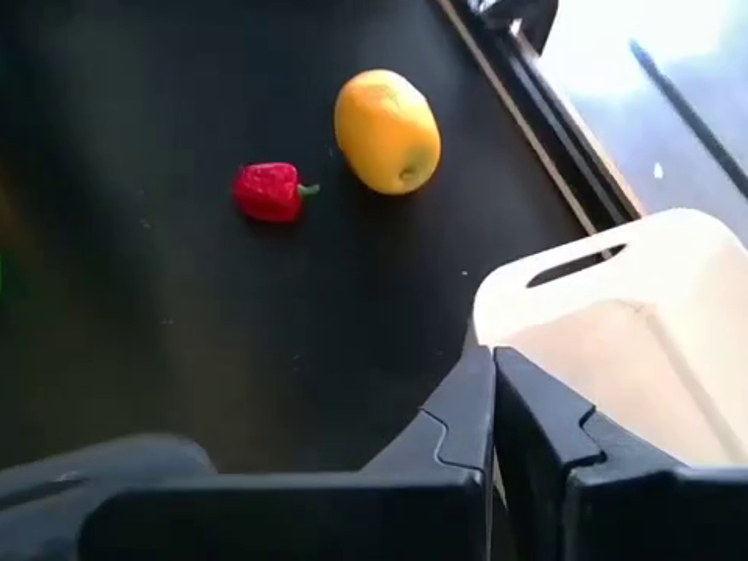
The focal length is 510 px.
**To reach the white basket located at (666, 329), which way would the yellow lemon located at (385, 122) need to slide across the image, right or left?
a) left
b) right**
b

**If the yellow lemon were slid to the white basket located at (666, 329), which way would it move in the image, down or up?
a) down
b) up**
a

**Please say whether the yellow lemon is narrow enough for gripper fingers that open to 5 inches.
a) No
b) Yes**
b

